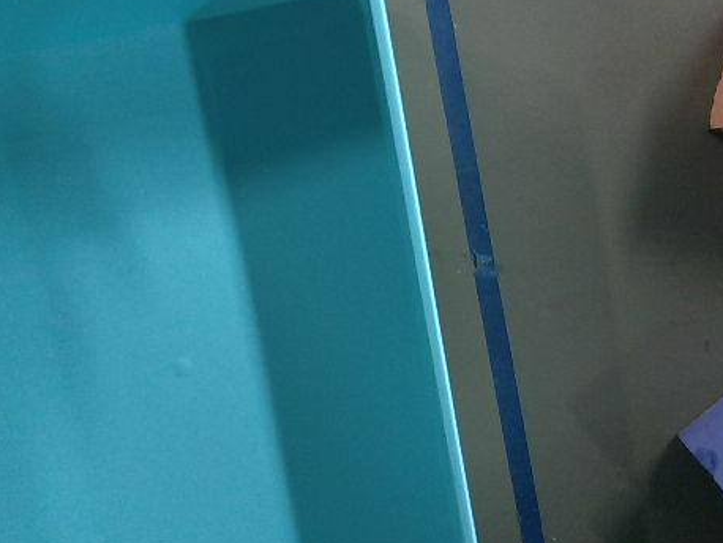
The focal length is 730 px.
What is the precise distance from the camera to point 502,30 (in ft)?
1.00

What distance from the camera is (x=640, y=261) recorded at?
31.7 cm

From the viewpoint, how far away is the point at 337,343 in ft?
1.10

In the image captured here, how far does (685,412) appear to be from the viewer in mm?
326

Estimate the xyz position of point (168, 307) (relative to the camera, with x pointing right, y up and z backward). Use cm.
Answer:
(-8.8, -1.6, -33.8)

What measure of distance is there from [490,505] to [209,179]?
0.20 meters

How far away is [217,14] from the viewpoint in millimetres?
315

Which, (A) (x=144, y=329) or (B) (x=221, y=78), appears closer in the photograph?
(B) (x=221, y=78)

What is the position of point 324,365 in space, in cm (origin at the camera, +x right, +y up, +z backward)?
(-1.7, -4.3, -33.6)

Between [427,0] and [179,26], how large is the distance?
0.11 m

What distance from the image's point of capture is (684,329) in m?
0.32

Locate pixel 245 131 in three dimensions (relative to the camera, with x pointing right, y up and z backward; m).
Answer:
(-0.051, 0.062, -0.322)

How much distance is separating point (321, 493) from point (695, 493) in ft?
0.56

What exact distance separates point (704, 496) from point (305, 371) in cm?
18.8

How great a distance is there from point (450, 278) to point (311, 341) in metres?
0.07

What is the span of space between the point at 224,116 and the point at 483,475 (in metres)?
0.20

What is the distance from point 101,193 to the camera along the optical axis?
33.2 cm

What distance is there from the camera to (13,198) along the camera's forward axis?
336 millimetres

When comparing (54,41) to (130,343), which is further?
(130,343)

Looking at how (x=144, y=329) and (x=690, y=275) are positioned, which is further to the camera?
(x=144, y=329)

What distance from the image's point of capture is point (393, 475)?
0.34m
